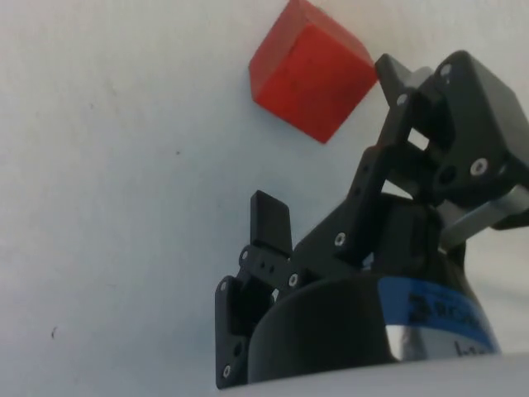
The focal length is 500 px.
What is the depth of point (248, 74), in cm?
30.5
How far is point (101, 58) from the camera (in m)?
0.293
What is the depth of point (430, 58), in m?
0.306
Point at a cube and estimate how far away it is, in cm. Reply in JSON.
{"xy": [311, 69], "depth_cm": 25.2}
